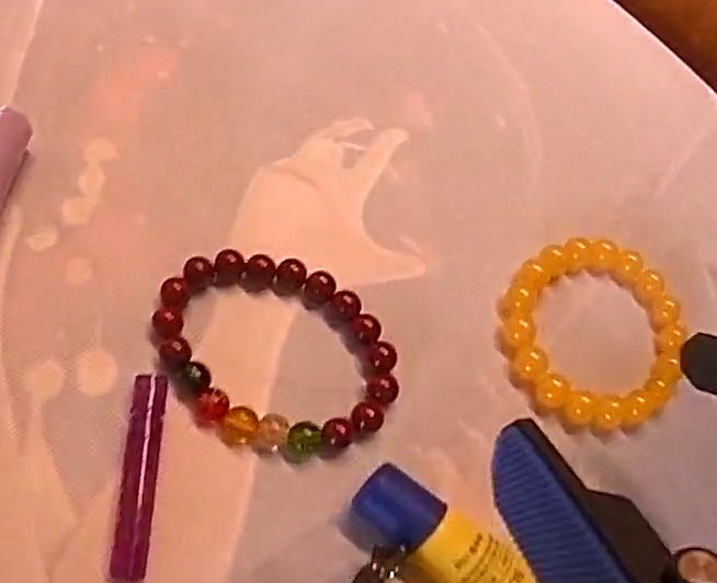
Input: Estimate, in the real 3D scene, the distance from the point at <234, 547> to the point at <383, 537>.
Output: Just about 1.6 inches.
Input: Work out whether the point at <84, 115> or the point at <234, 547> is the more distant one.
Output: Looks like the point at <84, 115>.
Input: Give the 3D distance separating the point at <658, 296> and the point at <361, 471>.
Output: ~5.3 inches
Input: For this image, determine the depth of the point at <253, 132>.
Output: The camera is 9.7 inches from the point at <253, 132>.
Input: How far does the camera sit from the point at <658, 296>?
Output: Close to 9.5 inches.
Input: Camera distance of the point at <484, 117>?
Output: 10.8 inches or so.
Input: Where along the depth axis is the point at <361, 471>, counting from the camera?
Output: Roughly 7.7 inches.
Input: does the point at <383, 537> exceed 4 inches in distance from the camera
Output: Yes
